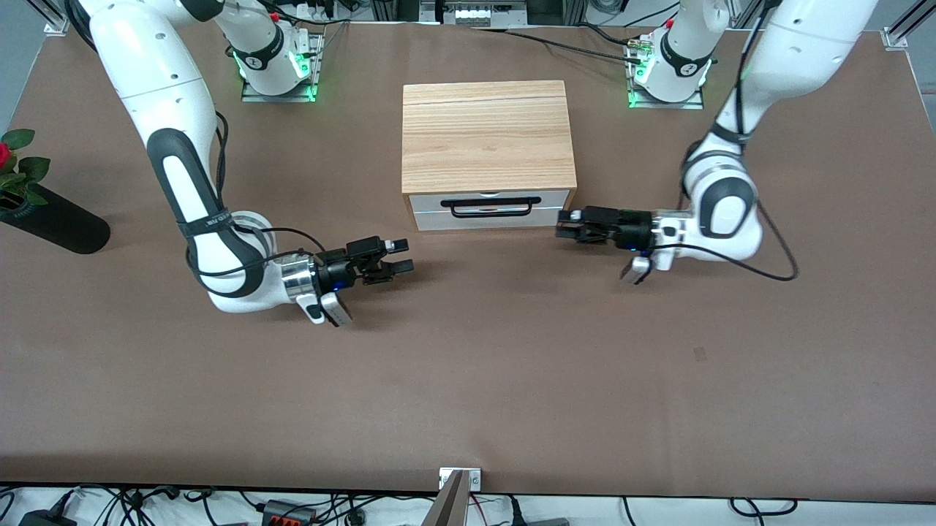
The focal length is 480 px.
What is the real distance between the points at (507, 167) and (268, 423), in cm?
72.6
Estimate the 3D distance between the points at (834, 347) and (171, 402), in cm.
144.2
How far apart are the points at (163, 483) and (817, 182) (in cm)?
163.2
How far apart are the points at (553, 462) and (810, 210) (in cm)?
86.6
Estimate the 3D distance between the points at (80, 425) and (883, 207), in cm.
189.3
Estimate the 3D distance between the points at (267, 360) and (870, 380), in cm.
130.5
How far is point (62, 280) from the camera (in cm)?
110.6
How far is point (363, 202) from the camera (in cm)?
117.0
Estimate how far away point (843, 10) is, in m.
0.59
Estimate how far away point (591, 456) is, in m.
0.98
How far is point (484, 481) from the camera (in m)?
0.95
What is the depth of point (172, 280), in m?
1.11
